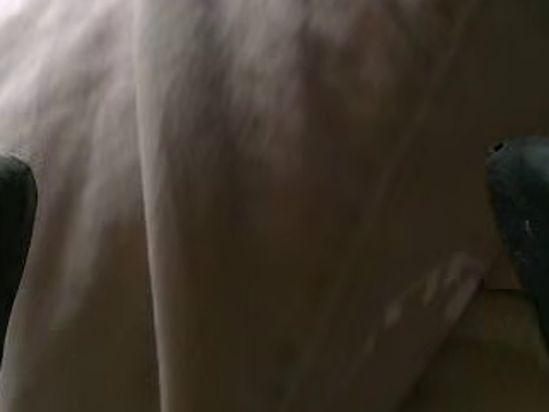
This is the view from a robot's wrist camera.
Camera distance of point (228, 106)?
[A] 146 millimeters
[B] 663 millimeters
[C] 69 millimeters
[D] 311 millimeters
A

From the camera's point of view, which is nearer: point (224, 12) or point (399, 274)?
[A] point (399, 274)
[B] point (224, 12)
B

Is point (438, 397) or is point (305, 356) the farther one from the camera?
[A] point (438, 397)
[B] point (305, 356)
A

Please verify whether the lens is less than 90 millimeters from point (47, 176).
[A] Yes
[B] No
B

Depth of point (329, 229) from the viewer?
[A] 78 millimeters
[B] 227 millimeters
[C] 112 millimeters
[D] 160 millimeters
D

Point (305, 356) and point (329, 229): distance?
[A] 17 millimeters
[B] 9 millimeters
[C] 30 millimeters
C

